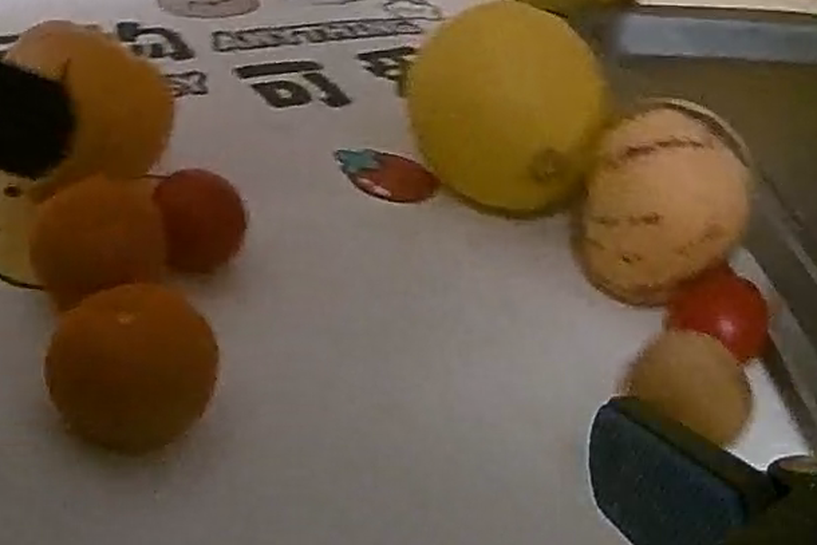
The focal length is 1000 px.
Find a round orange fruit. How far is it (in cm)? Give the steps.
Position in the image: (131, 356)
Edges: (61, 415), (204, 320)
Size in pixels = √((204 − 61)² + (415 − 320)²) = 172 px
Actual size ≈ 3.3 cm
Depth = focal length × actual size ÷ size in pixels = 1000 × 3.3 ÷ 172 = 19.2 cm
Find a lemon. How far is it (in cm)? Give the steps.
Position in the image: (510, 103)
Edges: (468, 199), (541, 10)
Size in pixels = √((541 − 468)² + (199 − 10)²) = 203 px
Actual size ≈ 5.7 cm
Depth = focal length × actual size ÷ size in pixels = 1000 × 5.7 ÷ 203 = 28.1 cm
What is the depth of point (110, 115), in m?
0.241
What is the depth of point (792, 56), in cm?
40.2
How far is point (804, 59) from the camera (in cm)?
40.3
